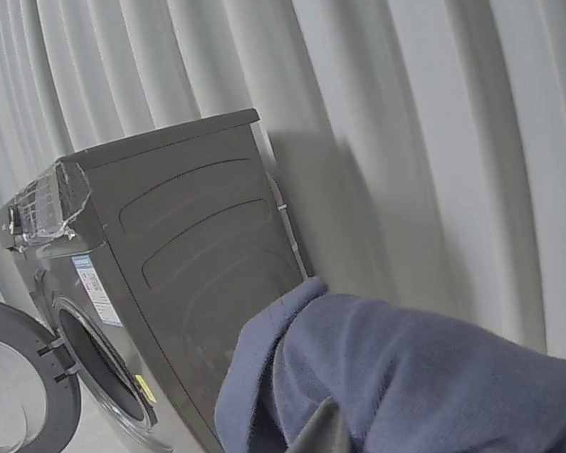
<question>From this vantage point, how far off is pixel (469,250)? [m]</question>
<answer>About 0.762 meters from the camera.</answer>
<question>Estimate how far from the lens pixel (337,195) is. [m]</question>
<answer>Looks like 0.909 meters.</answer>
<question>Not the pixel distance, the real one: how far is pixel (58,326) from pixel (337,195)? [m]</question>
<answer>Approximately 0.761 meters.</answer>
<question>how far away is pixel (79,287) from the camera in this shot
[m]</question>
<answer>Its depth is about 0.567 meters.</answer>
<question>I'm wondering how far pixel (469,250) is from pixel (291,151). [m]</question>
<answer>About 0.477 meters.</answer>
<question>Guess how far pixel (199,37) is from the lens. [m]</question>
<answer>About 0.920 meters.</answer>
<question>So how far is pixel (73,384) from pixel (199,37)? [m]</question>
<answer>Somewhere around 0.938 meters.</answer>
